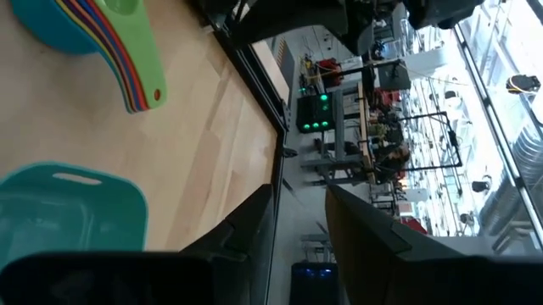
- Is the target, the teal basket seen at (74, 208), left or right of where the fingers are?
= left
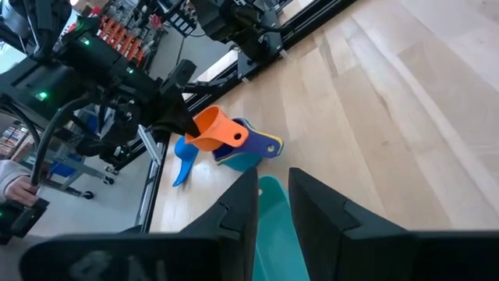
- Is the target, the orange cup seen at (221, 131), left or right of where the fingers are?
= left
